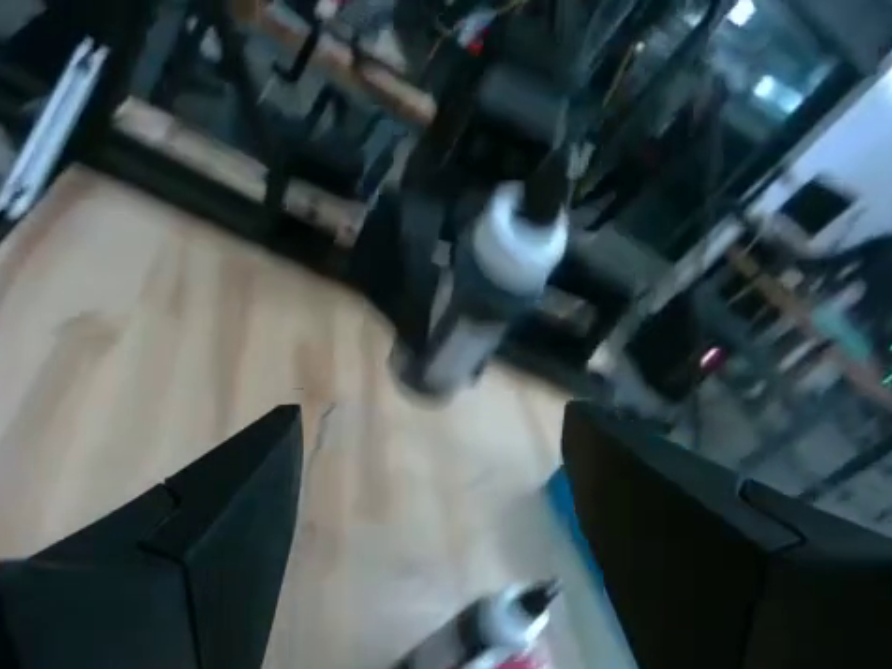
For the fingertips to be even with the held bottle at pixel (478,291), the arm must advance 97 mm.
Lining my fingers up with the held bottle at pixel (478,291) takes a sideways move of 18 mm to the right.
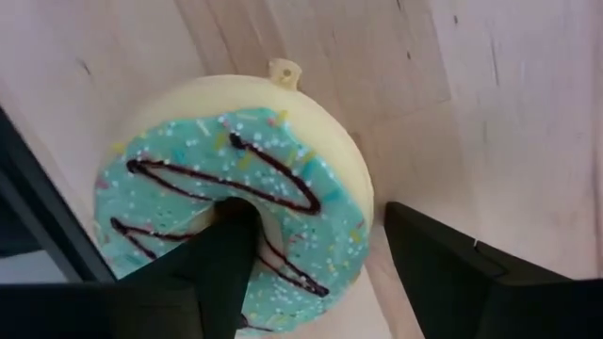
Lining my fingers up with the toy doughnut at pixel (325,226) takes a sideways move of 4 mm to the left.
